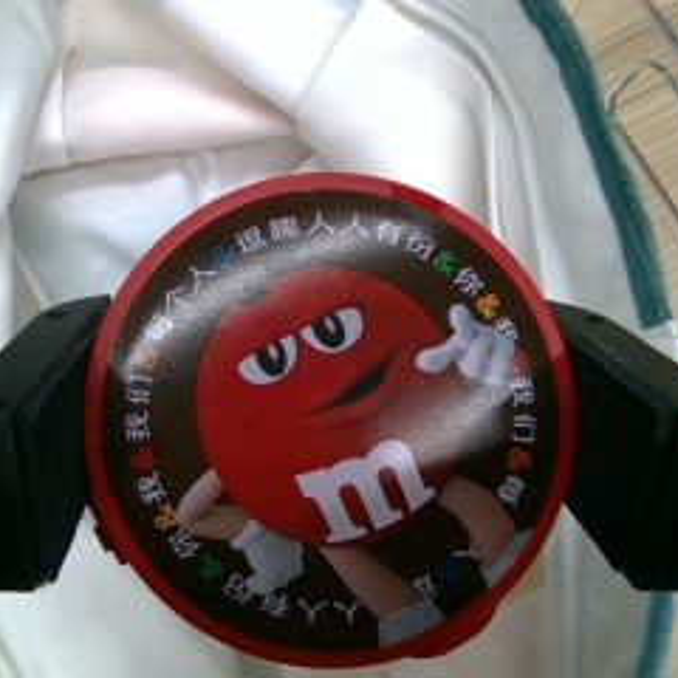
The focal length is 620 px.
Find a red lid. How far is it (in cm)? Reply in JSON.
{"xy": [329, 388], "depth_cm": 8.5}
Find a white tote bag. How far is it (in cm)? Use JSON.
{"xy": [40, 122], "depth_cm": 22.2}
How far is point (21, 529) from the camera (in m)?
0.072
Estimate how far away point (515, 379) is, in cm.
8.5
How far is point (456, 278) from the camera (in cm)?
8.5
